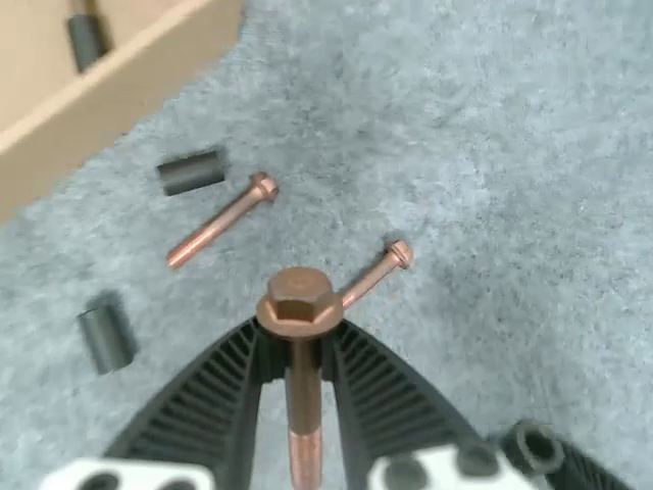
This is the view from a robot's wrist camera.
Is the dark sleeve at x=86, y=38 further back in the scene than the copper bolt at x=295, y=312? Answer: Yes.
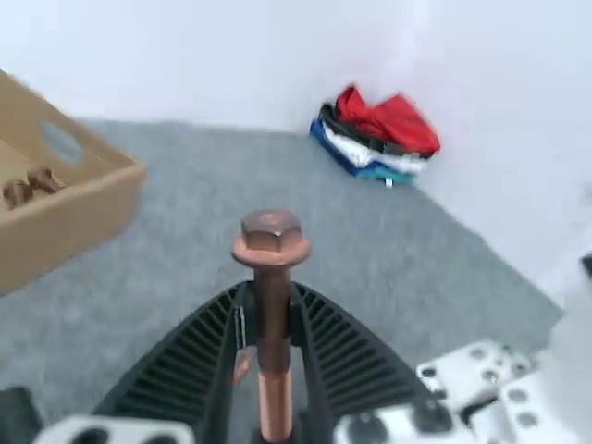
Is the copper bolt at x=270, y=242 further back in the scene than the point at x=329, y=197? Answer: No.
